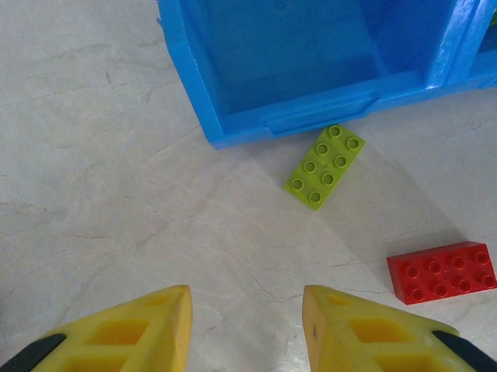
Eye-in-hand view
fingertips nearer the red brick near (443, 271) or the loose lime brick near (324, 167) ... The loose lime brick
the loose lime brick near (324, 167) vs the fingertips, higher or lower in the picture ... Higher
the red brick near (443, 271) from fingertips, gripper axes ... Right by 14.0 cm, then down by 7.5 cm, then forward by 9.7 cm
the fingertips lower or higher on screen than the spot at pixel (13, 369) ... Higher
